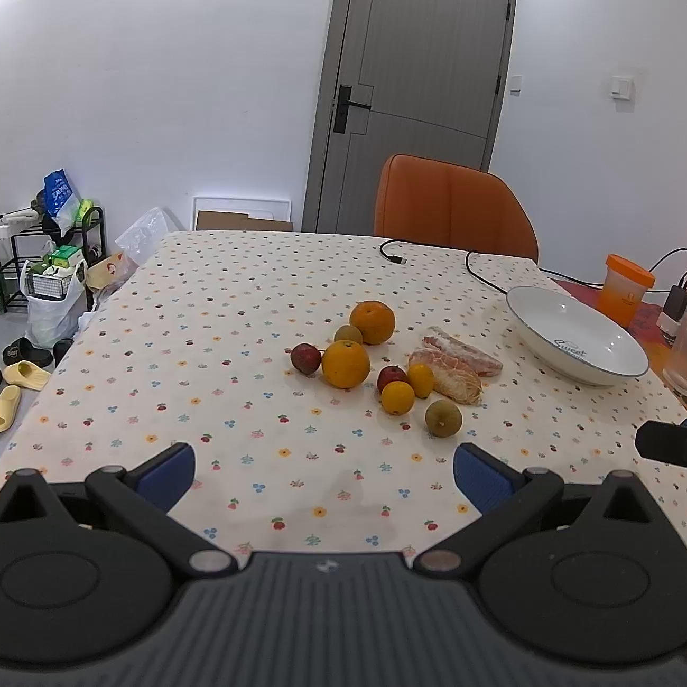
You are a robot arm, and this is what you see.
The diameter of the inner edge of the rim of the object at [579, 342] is 19.1 centimeters.
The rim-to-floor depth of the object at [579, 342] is 3.3 centimeters.
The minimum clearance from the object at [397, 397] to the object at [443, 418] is 1.4 centimeters.
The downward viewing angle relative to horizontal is 31°.
